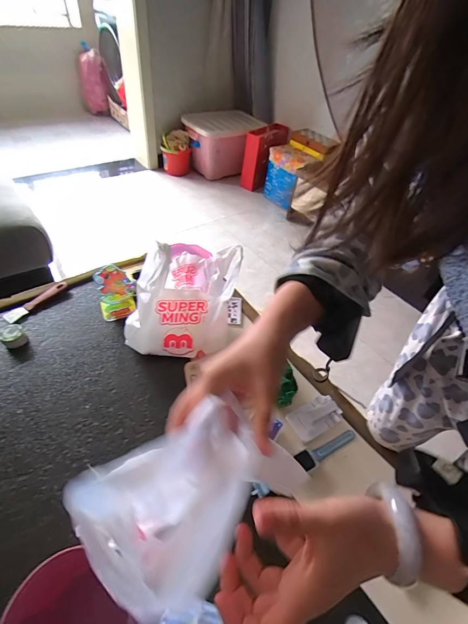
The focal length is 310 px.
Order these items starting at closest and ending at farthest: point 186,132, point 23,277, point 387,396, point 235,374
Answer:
point 235,374, point 387,396, point 23,277, point 186,132

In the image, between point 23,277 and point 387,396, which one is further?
point 23,277

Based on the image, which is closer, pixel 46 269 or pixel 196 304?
pixel 196 304

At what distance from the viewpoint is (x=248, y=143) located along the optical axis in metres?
2.087

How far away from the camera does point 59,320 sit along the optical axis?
2.488 feet

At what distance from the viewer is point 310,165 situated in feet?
6.115

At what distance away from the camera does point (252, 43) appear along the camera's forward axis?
2.017m

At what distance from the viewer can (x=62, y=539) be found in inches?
18.49

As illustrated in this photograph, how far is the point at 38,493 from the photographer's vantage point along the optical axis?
1.677ft

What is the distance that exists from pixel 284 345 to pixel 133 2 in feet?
7.989

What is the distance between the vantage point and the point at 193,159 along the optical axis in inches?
87.92

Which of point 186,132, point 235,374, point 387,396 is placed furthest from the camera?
point 186,132

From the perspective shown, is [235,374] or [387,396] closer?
[235,374]

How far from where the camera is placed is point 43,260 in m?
1.124

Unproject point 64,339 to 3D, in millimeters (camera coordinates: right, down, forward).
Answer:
(-391, 63, 722)

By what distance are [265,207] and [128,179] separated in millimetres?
1014

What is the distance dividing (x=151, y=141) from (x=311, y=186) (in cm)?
122.3

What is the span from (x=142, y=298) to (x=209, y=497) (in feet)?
1.588

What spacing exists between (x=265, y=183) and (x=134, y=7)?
1.227m

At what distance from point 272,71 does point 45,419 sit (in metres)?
2.679

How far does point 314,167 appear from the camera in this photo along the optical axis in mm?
1901

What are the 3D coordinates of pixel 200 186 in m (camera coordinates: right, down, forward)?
(-0.234, -0.876, 2.179)

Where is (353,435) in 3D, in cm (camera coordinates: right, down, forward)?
(23.8, 24.4, 62.2)
